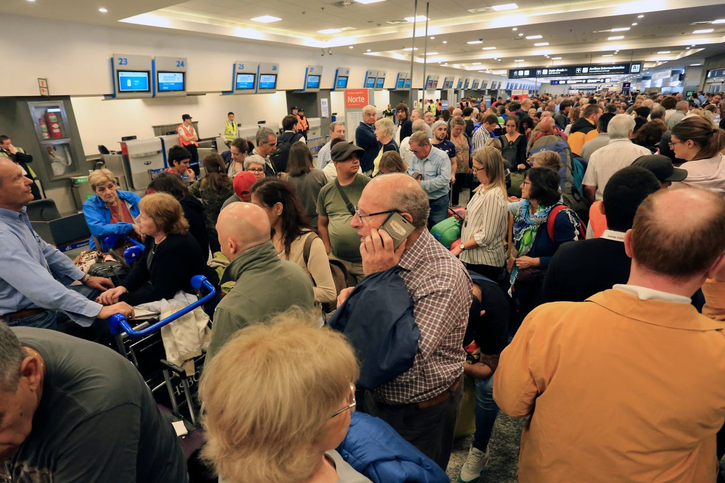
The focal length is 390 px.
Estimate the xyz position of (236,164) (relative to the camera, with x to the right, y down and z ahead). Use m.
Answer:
(-1.74, -1.07, 5.33)

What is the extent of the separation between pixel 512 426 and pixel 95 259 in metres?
3.65

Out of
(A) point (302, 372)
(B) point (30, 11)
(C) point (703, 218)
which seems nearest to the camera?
(A) point (302, 372)

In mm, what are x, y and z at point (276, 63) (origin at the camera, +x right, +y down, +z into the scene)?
(-2920, -6068, 13121)

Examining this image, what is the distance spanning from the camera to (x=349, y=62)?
16.7m

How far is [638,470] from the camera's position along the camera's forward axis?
1.07 m

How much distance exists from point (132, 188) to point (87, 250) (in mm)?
3951

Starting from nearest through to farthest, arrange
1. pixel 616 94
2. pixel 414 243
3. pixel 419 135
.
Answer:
pixel 414 243
pixel 419 135
pixel 616 94

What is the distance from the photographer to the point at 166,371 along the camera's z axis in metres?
2.38

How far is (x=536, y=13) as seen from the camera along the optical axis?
10.1 meters

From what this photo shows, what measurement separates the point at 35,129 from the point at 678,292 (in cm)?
978

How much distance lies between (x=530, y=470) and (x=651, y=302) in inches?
27.8

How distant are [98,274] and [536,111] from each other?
408 inches

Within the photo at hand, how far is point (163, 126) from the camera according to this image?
37.1 ft

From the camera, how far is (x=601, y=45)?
55.7ft

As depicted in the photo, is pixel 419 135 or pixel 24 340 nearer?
pixel 24 340

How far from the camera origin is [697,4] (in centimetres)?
815

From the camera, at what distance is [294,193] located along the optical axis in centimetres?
257

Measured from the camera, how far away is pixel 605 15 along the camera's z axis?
9.23 metres

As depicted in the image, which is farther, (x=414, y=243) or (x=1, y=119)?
(x=1, y=119)

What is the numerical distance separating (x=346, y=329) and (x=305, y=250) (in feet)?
3.57

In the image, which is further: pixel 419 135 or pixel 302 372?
pixel 419 135

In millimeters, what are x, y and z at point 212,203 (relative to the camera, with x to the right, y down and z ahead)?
(-1552, -394, 3986)
